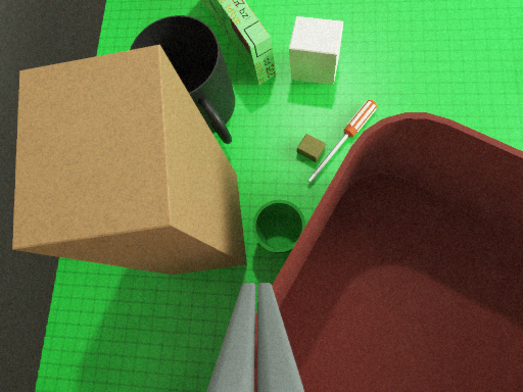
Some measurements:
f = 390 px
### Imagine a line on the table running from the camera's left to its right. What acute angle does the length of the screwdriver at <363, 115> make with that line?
Approximately 51°.

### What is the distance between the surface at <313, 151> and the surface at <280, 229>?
Approximately 0.09 m.

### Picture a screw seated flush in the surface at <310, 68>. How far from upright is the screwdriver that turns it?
Approximately 90°.

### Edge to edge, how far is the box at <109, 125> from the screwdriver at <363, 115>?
Approximately 0.08 m.

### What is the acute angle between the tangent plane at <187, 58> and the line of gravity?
Approximately 2°.

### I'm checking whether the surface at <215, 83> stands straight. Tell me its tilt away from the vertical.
Approximately 0°.

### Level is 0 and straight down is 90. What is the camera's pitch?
Approximately 74°.

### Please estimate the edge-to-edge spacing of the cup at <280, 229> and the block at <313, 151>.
Approximately 0.07 m.

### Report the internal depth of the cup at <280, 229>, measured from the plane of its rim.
Approximately 0.04 m.

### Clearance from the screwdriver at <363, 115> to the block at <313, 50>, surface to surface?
Approximately 0.04 m.

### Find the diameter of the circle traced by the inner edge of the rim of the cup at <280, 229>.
Approximately 0.05 m.

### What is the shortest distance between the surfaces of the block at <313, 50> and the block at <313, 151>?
Approximately 0.07 m.

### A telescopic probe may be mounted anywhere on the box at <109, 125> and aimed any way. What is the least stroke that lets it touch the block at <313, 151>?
Approximately 0.07 m.

